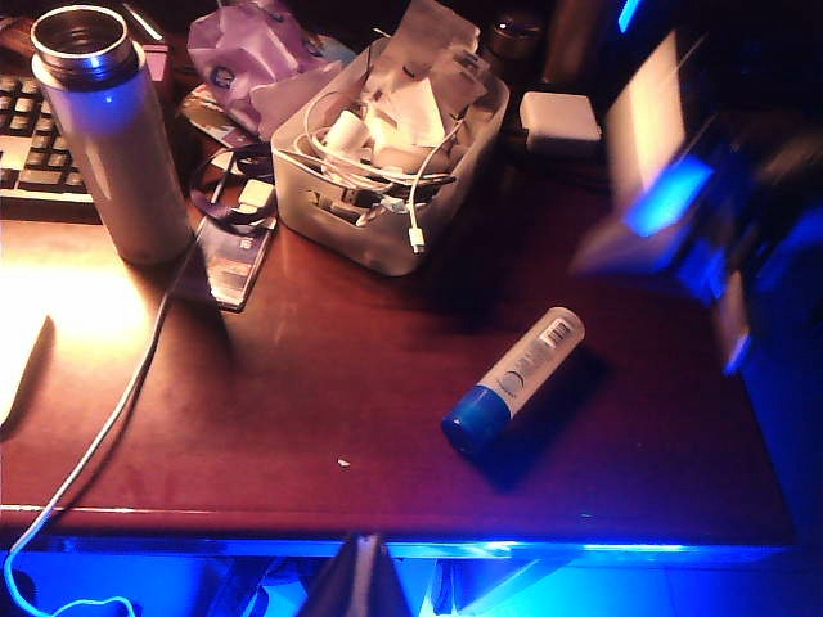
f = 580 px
Q1. With y growing downward, would a filter keeping objects whose y is greater than the y of the liquid glue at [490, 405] keep the white power adapter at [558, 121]?
A1. no

Q2. If the liquid glue and the white power adapter swapped places, would the liquid glue end up farther from the camera than it is now?
A2. yes

Q3. Laying a cloth over one half of the frame, left or right, which half leaves the white power adapter covered?
A3. right

Q4. Were the two exactly the same model, which would appear tinier in this gripper's view, the white power adapter or the liquid glue?
A4. the white power adapter

Q5. Starting a slow downward pan at the top of the picture, which would a viewer see before the other: the liquid glue or the white power adapter?
A5. the white power adapter

